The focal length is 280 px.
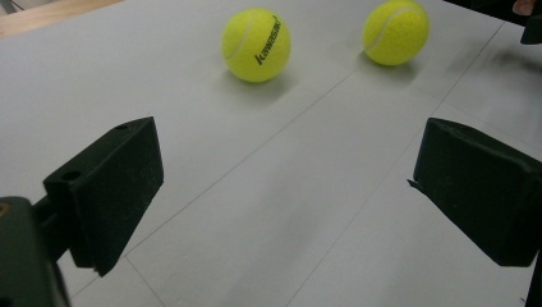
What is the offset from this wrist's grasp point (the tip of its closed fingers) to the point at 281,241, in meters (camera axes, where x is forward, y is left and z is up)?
(0.076, -0.003, -0.063)

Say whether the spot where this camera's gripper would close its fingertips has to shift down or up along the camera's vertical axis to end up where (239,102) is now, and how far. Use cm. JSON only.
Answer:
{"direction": "up", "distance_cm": 4.3}

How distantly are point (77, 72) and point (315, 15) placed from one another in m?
0.29

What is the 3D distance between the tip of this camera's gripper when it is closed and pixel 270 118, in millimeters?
148

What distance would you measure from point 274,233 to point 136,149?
0.13m

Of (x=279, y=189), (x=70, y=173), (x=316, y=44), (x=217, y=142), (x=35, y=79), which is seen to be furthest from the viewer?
(x=316, y=44)

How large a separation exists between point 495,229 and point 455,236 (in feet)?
0.50

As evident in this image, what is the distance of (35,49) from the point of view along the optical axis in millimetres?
288

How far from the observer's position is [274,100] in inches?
10.54

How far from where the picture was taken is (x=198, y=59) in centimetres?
29.9

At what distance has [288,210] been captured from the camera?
19.7 centimetres

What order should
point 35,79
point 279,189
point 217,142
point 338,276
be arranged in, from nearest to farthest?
point 338,276
point 279,189
point 217,142
point 35,79

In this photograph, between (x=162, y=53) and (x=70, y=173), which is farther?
(x=162, y=53)

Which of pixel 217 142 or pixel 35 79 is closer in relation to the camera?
pixel 217 142

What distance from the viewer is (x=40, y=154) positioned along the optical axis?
0.21 m

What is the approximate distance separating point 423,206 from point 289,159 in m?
0.11

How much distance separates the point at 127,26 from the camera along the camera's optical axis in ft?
1.08

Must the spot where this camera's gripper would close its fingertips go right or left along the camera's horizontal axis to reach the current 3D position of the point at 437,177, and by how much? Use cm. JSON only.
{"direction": "right", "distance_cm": 4.7}

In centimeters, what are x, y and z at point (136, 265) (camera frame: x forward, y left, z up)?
(16.6, 8.1, -6.7)

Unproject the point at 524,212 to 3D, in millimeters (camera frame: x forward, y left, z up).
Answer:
(62, -57, -13)

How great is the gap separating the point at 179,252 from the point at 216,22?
28.7 centimetres

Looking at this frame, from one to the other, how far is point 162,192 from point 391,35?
257mm

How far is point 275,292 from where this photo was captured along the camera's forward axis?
0.16 meters

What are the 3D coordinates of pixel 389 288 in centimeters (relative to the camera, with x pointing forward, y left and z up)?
(17.0, -7.3, -8.3)

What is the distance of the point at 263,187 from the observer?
20.7cm

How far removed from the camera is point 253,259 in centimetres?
17.5

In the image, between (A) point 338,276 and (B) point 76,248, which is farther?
(A) point 338,276
